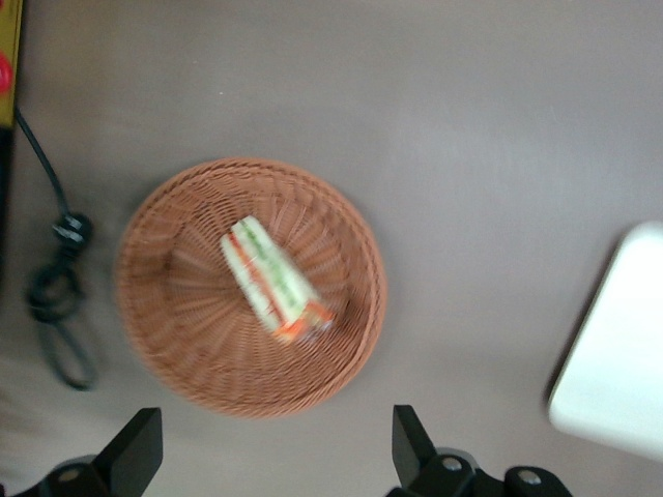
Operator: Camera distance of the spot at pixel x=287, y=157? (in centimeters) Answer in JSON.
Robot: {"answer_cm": 45.6}
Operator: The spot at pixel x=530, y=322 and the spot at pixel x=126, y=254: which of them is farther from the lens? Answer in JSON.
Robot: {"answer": "spot at pixel x=530, y=322"}
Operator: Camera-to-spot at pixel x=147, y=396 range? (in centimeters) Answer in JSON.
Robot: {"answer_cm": 51.9}
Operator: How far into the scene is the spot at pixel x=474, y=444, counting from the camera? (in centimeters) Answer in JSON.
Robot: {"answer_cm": 53.4}
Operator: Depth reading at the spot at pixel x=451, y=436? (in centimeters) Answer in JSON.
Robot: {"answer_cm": 53.1}
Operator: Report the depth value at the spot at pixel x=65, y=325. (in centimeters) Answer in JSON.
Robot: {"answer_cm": 49.7}
